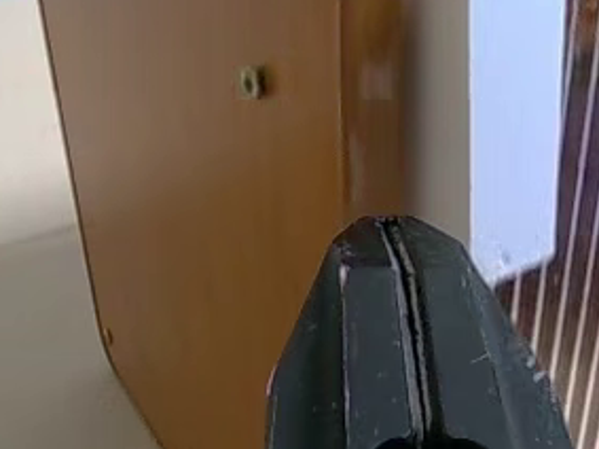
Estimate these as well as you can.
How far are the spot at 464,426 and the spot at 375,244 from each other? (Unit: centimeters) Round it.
3
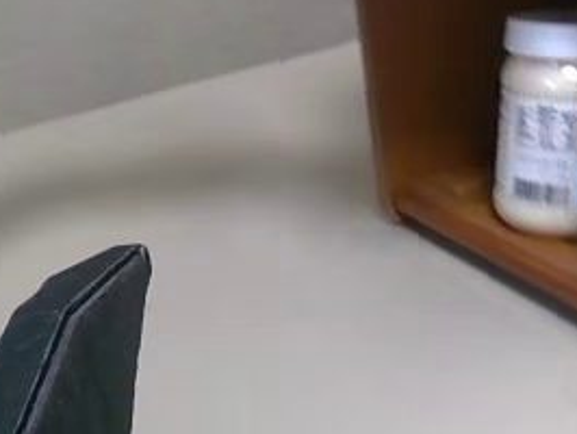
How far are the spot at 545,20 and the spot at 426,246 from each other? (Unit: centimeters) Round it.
13
